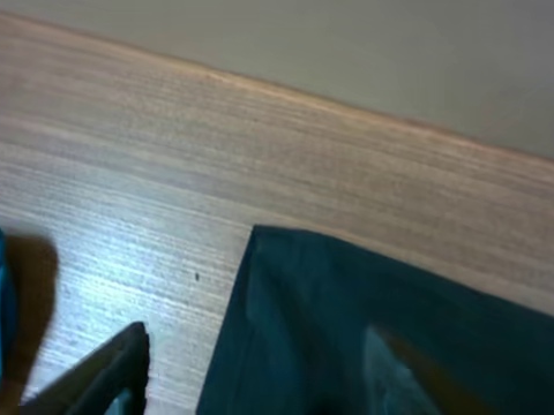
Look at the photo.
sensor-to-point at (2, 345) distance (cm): 19.5
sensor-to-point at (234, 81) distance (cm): 29.4
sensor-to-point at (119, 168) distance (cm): 26.1
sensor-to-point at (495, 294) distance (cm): 23.1
